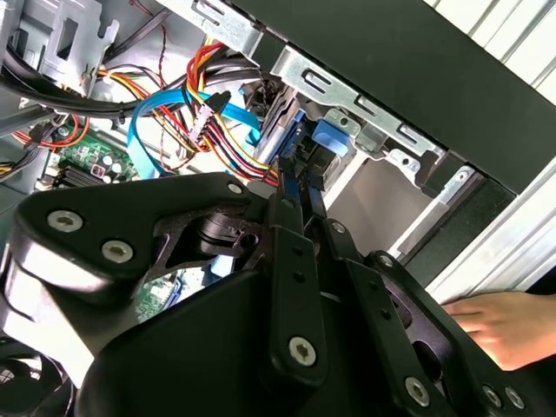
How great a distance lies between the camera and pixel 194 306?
0.071 metres

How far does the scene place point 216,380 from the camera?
0.195 ft

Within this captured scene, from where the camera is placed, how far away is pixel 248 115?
8.16 inches

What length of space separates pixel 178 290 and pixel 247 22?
0.314m

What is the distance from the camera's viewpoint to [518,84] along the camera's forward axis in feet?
0.436

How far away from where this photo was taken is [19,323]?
7.1cm

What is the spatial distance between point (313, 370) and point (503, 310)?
42.4 centimetres

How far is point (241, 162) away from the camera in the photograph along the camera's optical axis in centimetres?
16.5

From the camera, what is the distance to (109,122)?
0.301 m

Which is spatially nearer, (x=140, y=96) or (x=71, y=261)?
(x=71, y=261)

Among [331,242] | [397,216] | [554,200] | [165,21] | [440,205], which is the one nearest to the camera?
[331,242]

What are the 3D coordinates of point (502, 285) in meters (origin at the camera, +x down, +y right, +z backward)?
(0.093, 0.266, -0.400)

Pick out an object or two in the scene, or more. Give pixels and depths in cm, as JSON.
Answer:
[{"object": "blue-framed disk", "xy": [329, 143], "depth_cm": 15.8}]

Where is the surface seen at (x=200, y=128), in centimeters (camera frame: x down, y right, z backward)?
(-3.5, -3.4, -15.5)

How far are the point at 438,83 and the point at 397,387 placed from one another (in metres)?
0.114

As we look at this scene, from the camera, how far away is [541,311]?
0.390m

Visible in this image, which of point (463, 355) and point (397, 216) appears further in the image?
point (397, 216)

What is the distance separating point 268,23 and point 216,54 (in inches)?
4.34
